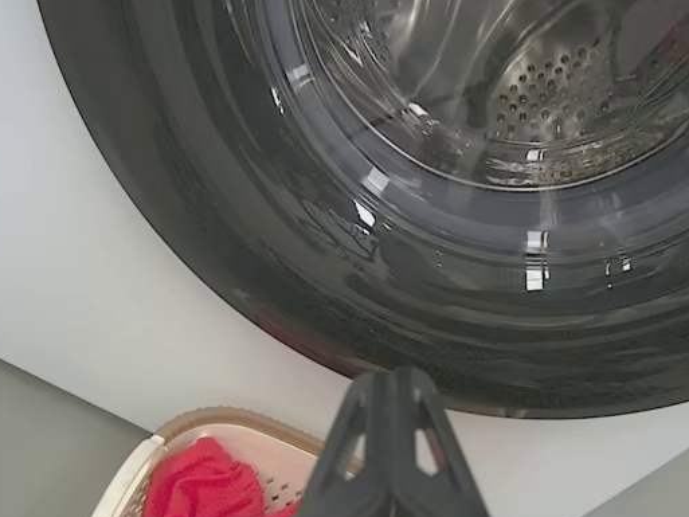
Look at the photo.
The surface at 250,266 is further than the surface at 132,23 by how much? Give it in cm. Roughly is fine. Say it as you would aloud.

six centimetres

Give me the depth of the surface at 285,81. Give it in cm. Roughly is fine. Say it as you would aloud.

thirty-five centimetres

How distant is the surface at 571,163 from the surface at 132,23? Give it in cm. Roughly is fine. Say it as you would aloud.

twenty-four centimetres

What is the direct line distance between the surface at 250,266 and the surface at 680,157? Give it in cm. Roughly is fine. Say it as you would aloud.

twenty-five centimetres

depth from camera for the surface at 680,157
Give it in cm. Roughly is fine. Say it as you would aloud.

thirty-four centimetres

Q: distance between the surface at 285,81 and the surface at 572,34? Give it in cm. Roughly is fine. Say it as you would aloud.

fifteen centimetres

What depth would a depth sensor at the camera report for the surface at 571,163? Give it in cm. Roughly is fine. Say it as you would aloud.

thirty-seven centimetres

